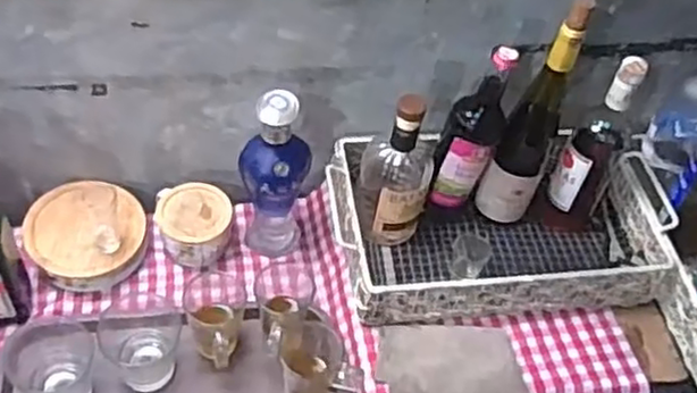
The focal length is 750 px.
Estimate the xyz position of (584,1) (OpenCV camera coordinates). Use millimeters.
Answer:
(256, -212, 819)

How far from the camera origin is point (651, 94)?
1.06 metres

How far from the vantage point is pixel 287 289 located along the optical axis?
997 mm

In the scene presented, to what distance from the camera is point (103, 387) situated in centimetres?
88.3

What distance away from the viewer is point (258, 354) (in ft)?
3.04

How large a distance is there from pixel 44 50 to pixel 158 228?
279 millimetres

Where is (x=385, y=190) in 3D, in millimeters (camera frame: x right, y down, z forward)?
(46, -8, 934)

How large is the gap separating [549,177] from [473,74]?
0.17 m

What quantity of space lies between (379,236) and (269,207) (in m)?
0.16

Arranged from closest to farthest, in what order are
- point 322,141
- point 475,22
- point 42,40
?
1. point 42,40
2. point 475,22
3. point 322,141

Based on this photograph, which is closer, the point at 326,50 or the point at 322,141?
the point at 326,50

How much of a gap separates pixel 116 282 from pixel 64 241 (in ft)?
0.28

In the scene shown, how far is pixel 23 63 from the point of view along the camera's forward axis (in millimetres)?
851

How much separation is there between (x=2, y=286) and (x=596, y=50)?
792 millimetres

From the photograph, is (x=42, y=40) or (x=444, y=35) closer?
(x=42, y=40)

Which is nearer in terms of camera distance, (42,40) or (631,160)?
(42,40)

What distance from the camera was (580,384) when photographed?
91.5cm

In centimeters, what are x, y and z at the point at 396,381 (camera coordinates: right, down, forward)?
(5.7, 21.7, 88.1)

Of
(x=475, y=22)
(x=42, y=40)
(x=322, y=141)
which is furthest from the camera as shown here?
(x=322, y=141)

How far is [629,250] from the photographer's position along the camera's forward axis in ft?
3.38

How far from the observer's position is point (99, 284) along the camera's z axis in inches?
37.99

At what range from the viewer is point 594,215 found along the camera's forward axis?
1064 millimetres

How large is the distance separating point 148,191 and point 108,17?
0.29 meters
